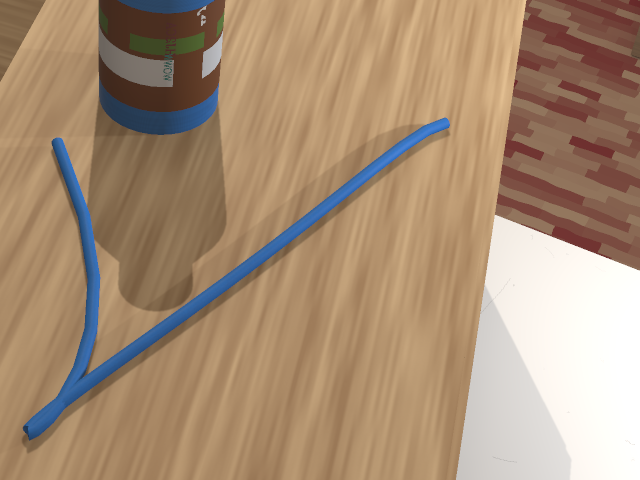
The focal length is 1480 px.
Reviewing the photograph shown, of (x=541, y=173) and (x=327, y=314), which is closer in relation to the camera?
(x=327, y=314)

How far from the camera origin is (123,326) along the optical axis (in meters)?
0.651

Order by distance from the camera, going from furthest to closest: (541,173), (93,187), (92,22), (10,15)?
(541,173), (10,15), (92,22), (93,187)

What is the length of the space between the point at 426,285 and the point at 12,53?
16.46 inches

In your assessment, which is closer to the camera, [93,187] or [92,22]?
[93,187]

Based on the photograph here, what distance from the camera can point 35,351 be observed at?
636mm

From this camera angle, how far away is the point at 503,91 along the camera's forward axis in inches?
31.44

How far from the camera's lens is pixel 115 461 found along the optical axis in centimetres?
60.0

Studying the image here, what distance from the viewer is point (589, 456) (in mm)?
901

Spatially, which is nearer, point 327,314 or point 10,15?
point 327,314

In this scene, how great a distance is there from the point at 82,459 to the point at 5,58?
0.460 m

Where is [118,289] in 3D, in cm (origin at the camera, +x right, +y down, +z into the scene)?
(-9.1, 2.2, 66.7)

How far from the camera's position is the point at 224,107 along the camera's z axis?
0.765 metres

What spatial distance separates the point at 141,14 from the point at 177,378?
17.7cm

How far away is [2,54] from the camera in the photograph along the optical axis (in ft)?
3.248

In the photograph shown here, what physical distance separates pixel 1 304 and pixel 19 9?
0.358m

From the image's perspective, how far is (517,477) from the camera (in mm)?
884

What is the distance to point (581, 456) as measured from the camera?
0.901 metres

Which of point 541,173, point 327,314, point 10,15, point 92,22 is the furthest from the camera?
point 541,173

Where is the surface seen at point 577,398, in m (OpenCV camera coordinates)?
(0.162, 0.100, 0.933)

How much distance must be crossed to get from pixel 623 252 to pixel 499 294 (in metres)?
1.005

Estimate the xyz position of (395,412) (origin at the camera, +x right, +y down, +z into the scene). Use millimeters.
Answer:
(32, 74, 633)

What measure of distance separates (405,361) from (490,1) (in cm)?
28.6
